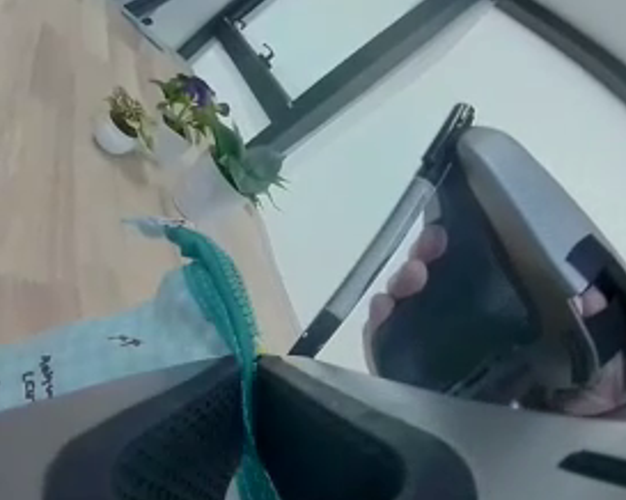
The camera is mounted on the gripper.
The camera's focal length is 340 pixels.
Prompt: How much more depth does pixel 193,42 have than pixel 345,8 (cm)?
Response: 26.1 cm.

Prompt: Distance of pixel 58,267 from the lens (cm)?
Response: 25.5 cm.

Prompt: What is the distance between the camera and pixel 501,120 (cm)?
Response: 95.8 cm.

Prompt: What's the range from the camera to pixel 319,79 (cm)?
Response: 112.5 cm.

Prompt: What's the distance to pixel 326,260 from the camera position (cm)?
Response: 110.4 cm.

Prompt: Along the viewing direction, how far away is pixel 205,223 (cm)?
Response: 52.3 cm.

Prompt: need distance pixel 326,260 to pixel 58,267
Report lengths in cm.
Response: 88.9 cm.

